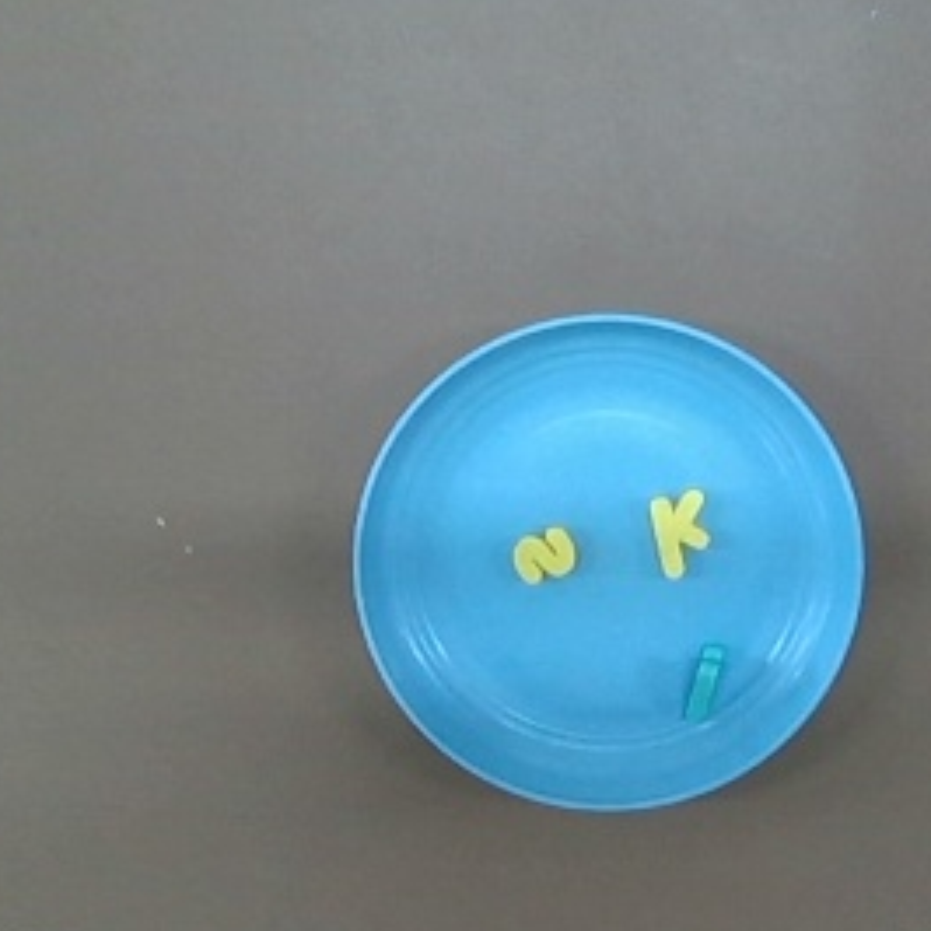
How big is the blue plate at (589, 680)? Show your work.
Physical size ≈ 19.8 cm
Edge pixels: (355, 561), (862, 561)
Apparent size = 862 - 355 = 507 px
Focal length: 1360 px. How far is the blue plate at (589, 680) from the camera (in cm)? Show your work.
Depth = focal length * physical size / apparent size = 1360 * 19.8 / 507 = 53.1 cm
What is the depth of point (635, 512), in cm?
54.6
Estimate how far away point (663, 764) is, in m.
0.55
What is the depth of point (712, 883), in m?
0.57
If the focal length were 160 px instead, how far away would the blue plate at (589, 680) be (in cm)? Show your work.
Depth = focal length * physical size / apparent size = 160 * 19.8 / 507 = 6.2 cm
